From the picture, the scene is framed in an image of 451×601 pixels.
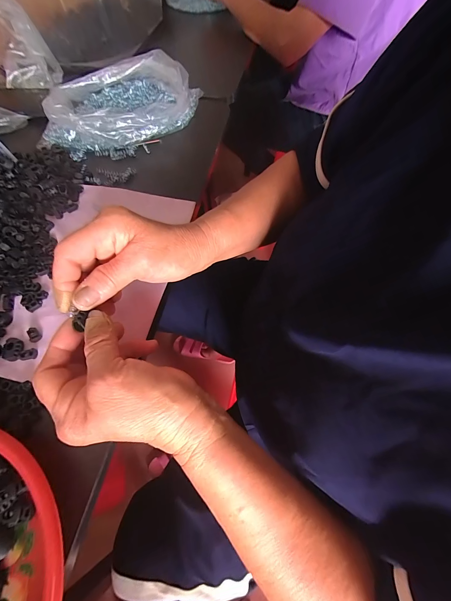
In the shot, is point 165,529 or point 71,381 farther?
point 165,529

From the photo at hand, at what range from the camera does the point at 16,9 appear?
42.0cm

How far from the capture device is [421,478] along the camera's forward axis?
0.446 feet

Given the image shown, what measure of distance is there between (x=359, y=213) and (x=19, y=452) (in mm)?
317

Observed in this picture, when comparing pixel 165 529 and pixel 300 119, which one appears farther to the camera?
pixel 300 119

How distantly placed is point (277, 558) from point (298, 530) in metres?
0.02

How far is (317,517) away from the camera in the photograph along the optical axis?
19.5cm

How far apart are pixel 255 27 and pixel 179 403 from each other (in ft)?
2.43

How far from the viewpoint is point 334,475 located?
0.18m

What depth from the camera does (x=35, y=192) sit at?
337 mm

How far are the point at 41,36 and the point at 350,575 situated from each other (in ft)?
2.63

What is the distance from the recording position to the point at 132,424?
0.558 feet

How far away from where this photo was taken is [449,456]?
128 mm

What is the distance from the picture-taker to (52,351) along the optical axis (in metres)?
0.20

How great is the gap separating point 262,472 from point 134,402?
10.7 cm

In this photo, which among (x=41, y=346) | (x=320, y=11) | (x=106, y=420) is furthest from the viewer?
(x=320, y=11)

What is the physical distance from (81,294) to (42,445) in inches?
5.25

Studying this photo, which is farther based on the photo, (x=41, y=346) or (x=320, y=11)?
(x=320, y=11)

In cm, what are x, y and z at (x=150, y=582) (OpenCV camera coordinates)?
(-10.5, 39.8, 37.1)

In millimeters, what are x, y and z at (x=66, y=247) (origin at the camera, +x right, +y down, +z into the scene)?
(-118, -40, 196)

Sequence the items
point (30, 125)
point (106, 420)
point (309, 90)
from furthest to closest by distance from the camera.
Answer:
1. point (309, 90)
2. point (30, 125)
3. point (106, 420)

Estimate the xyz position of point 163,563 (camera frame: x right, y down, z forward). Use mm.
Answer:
(-86, 366, 367)

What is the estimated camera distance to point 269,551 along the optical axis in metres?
0.17
